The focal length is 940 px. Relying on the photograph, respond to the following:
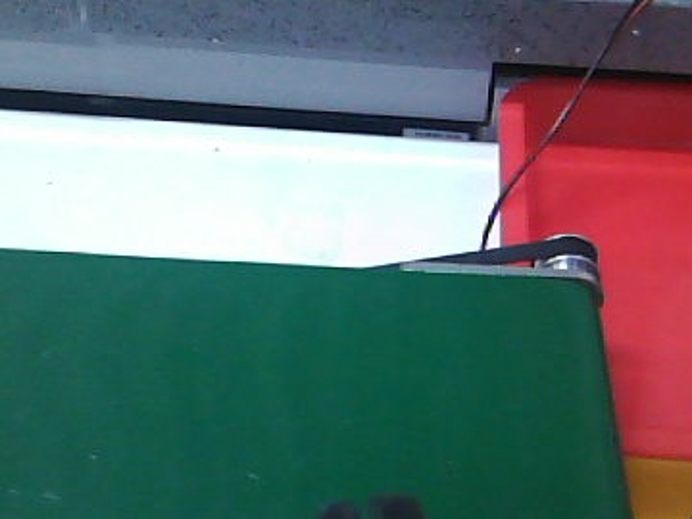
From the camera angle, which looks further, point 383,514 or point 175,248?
point 175,248

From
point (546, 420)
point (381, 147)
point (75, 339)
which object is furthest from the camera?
point (381, 147)

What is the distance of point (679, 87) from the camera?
511 mm

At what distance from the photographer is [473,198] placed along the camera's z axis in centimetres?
51.3

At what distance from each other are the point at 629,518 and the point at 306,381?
0.116 metres

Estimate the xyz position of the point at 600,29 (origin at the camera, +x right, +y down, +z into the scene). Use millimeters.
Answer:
(128, -115, 485)

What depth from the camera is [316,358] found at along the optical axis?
1.107 feet

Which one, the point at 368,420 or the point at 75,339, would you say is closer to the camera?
the point at 368,420

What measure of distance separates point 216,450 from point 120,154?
0.276 metres

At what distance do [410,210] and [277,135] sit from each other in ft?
0.328

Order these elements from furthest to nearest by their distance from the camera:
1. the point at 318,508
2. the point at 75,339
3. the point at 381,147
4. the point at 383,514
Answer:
the point at 381,147 > the point at 75,339 > the point at 318,508 > the point at 383,514

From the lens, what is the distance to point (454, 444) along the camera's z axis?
0.311 m

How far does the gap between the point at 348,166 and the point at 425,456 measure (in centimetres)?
25.7

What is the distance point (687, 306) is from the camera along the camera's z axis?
44.7 centimetres

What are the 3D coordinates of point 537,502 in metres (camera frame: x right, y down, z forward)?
(0.060, 0.077, 0.294)

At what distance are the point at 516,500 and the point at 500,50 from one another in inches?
10.90

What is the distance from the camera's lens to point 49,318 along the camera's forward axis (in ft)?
1.152

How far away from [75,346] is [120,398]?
3.1 centimetres

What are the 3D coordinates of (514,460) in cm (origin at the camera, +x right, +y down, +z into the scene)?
(5.5, 6.6, 30.6)

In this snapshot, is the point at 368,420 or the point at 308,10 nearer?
the point at 368,420

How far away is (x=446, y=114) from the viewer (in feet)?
1.813

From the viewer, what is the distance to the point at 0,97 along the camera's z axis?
0.573 m

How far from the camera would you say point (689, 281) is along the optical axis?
460 millimetres
